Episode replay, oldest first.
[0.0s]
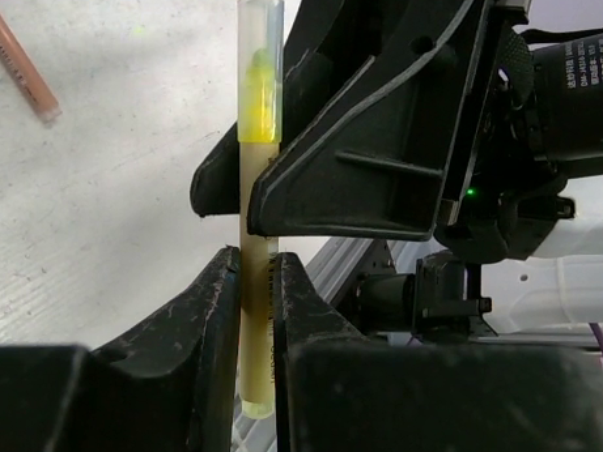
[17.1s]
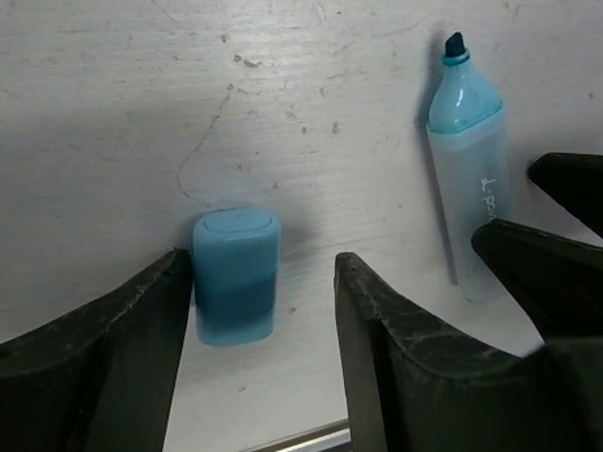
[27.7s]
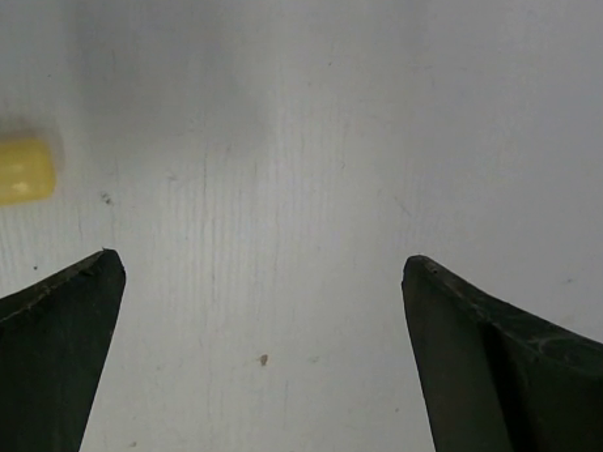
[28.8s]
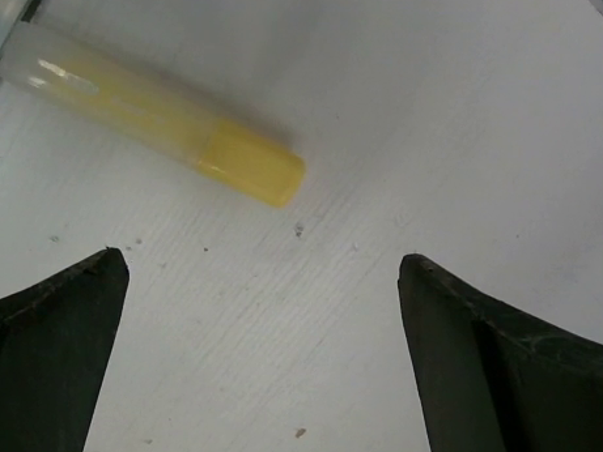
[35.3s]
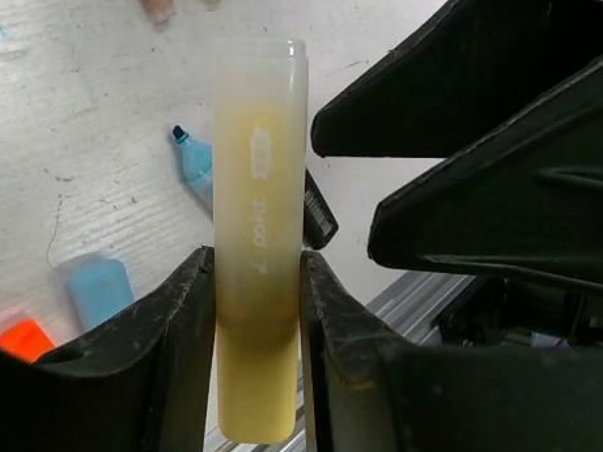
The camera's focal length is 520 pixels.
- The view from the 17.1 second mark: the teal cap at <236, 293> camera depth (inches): 5
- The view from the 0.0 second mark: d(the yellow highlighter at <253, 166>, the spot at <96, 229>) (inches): 8
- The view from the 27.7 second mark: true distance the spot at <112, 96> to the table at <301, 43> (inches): 3
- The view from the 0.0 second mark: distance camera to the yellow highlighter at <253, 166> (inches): 6
